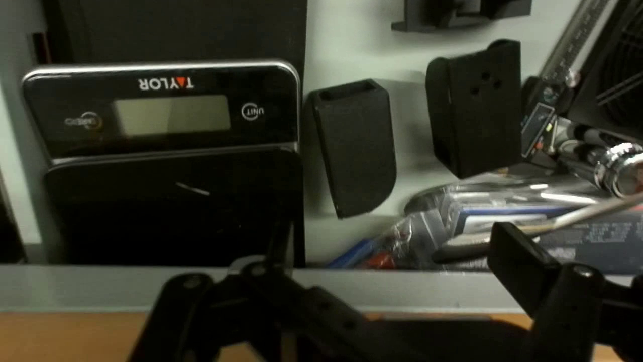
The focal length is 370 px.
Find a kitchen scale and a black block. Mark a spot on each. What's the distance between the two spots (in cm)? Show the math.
Kitchen scale: at (171, 110), depth ≈ 21.3 cm
Black block: at (474, 110), depth ≈ 22.7 cm
Offset across the image ≈ 18.1 cm
Depth offset = 22.7 − 21.3 = 1.4 cm
Straight-line distance = √(offset across the image² + depth offset²) = √(18.1² + 1.4²) = 18.2 cm
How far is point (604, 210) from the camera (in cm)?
27.7
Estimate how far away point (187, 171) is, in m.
0.226
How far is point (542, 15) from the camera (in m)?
0.248
